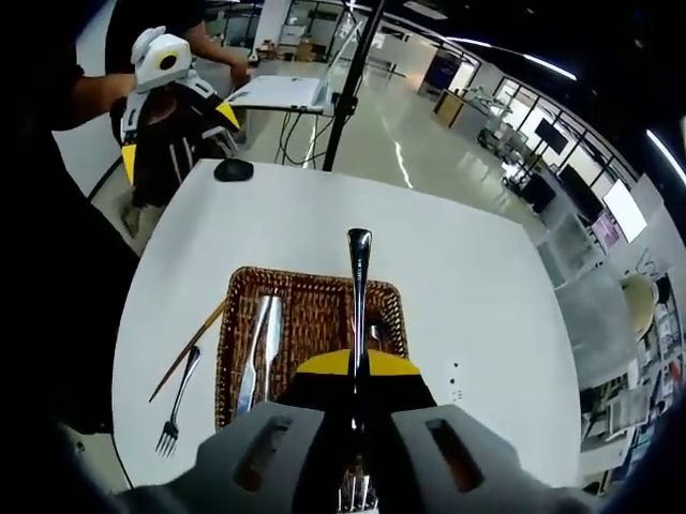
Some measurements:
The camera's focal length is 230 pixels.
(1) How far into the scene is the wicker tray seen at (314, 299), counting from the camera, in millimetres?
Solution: Approximately 352 mm
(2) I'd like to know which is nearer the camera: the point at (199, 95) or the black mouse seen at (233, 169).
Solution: The point at (199, 95)
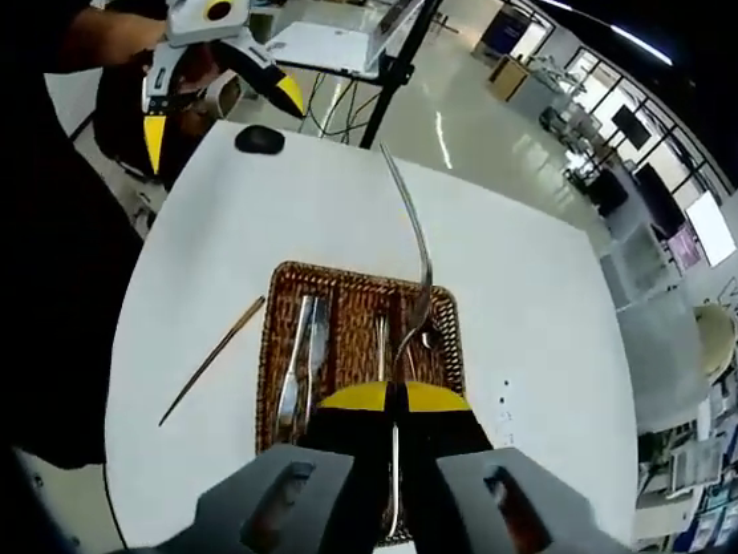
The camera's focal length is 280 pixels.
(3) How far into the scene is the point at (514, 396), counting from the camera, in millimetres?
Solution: Approximately 408 mm
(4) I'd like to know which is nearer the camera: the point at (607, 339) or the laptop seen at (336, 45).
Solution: The laptop seen at (336, 45)
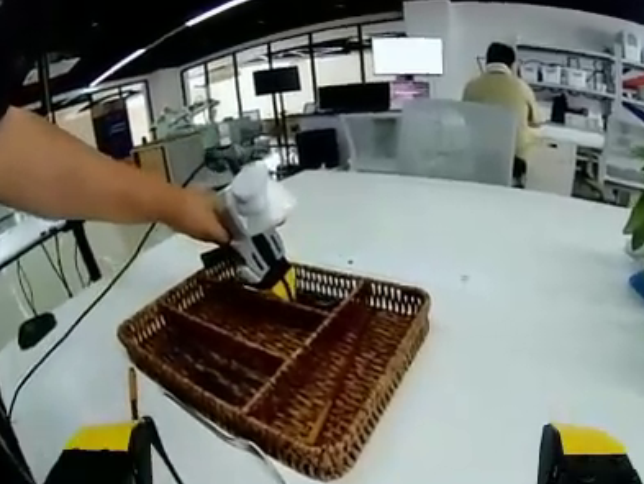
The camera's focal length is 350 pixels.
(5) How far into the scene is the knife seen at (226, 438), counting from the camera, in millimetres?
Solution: Approximately 302 mm
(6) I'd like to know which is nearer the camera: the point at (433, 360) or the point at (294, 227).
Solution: The point at (433, 360)
